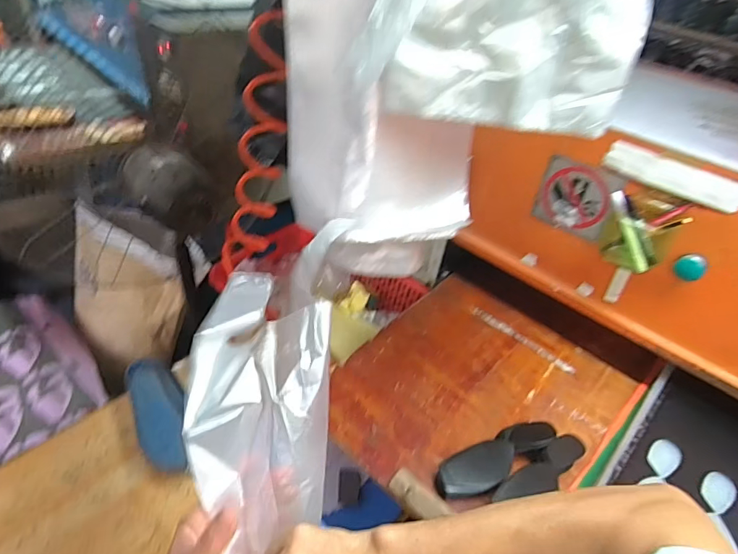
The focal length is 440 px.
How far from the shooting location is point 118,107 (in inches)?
61.69

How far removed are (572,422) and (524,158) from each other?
19.20 inches

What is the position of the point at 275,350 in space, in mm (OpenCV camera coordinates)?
(-93, 74, 438)

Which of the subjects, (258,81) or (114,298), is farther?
(114,298)

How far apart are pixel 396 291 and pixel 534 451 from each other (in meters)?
0.54

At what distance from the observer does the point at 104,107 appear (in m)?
1.54

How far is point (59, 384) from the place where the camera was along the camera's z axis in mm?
1373

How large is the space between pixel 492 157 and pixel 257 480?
0.71 meters

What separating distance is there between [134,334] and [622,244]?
1497 millimetres

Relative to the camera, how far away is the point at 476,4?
41.6 cm

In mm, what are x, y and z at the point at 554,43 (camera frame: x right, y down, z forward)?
(183, -231, 434)

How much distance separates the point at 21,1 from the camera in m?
2.02

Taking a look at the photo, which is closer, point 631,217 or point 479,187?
point 631,217

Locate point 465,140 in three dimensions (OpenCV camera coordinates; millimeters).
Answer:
(131, -186, 597)

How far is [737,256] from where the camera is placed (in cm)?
64.5

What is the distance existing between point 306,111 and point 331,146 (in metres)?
0.07

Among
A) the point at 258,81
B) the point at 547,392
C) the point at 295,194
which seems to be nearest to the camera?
the point at 295,194

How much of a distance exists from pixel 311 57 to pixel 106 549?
84.5 centimetres

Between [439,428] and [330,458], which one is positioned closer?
[439,428]

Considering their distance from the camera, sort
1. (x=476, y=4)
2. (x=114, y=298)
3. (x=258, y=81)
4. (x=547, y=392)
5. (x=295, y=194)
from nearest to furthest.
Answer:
(x=476, y=4) → (x=295, y=194) → (x=258, y=81) → (x=547, y=392) → (x=114, y=298)

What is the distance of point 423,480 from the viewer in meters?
0.67

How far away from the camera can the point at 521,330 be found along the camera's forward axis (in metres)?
0.97

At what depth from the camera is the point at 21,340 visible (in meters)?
1.47
